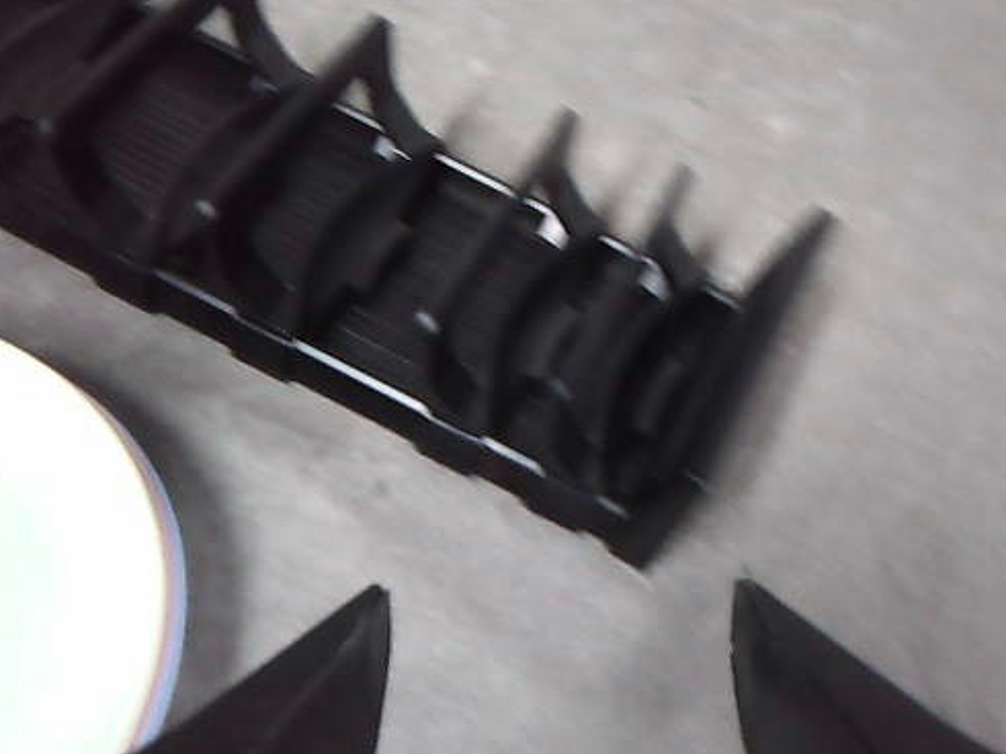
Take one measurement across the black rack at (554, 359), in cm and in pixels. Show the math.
Actual size ≈ 12.8 cm
Edges: (224, 343), (381, 21)
Apparent size = √((381 − 224)² + (343 − 21)²) = 358 px
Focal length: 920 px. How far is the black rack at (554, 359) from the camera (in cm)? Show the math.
Distance = focal length × actual size ÷ apparent size = 920 × 12.8 ÷ 358 = 32.9 cm
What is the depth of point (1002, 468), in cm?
37.4
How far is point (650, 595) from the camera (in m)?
0.327
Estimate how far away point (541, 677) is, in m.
0.308
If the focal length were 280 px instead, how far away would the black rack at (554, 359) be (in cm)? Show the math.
Distance = focal length × actual size ÷ apparent size = 280 × 12.8 ÷ 358 = 10.0 cm
